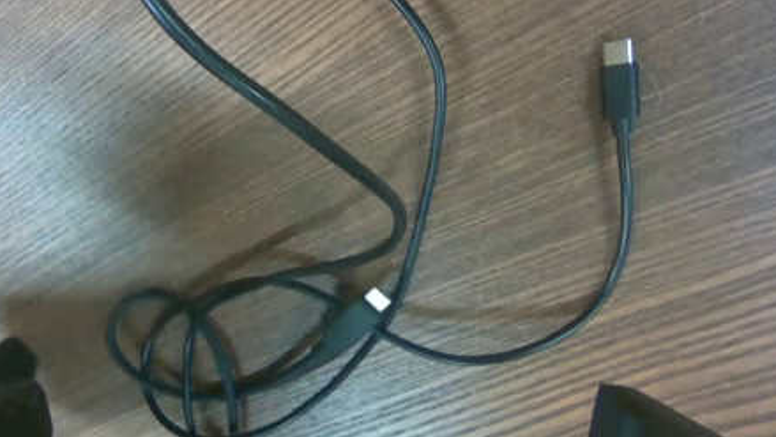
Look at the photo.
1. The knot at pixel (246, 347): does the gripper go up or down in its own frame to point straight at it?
down
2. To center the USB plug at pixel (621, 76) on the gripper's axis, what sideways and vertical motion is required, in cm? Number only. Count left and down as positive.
[-8.6, -3.5]
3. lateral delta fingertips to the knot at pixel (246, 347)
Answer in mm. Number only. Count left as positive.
34
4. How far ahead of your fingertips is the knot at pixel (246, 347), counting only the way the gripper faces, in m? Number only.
0.115
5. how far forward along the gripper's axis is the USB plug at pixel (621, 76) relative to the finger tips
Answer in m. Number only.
0.098
